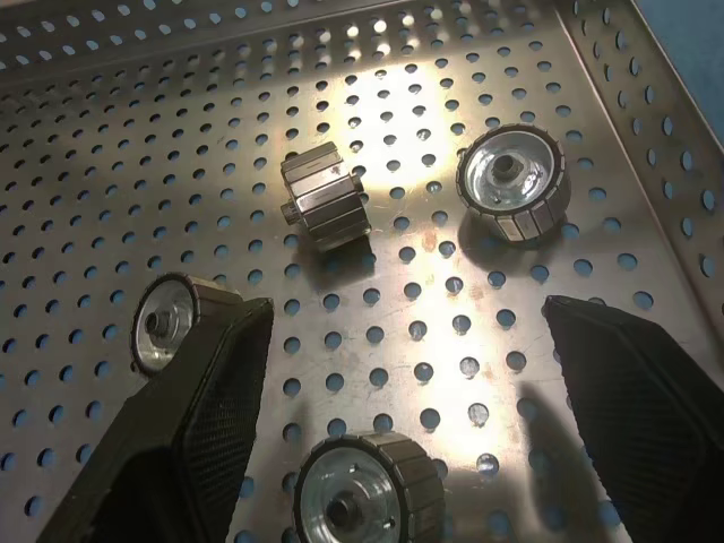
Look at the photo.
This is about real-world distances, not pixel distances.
Query: Say how far the spot at pixel [227, 210] is from the spot at pixel [28, 58]. Roughly is fine.
Result: 176 mm
Query: Distance of the spot at pixel [479, 382] from the lens? Roughly is fine.
Result: 141 mm
Query: Tell me by how much the spot at pixel [51, 45] is farther from the camera than the spot at pixel [227, 210]. Roughly is fine.
Result: 56 mm
Query: Next: the spot at pixel [28, 58] or the spot at pixel [428, 205], which is closer to the camera?
Result: the spot at pixel [428, 205]
Query: How far away does the spot at pixel [75, 87] sit from the point where this was shot? Roughly is fine.
Result: 254 mm
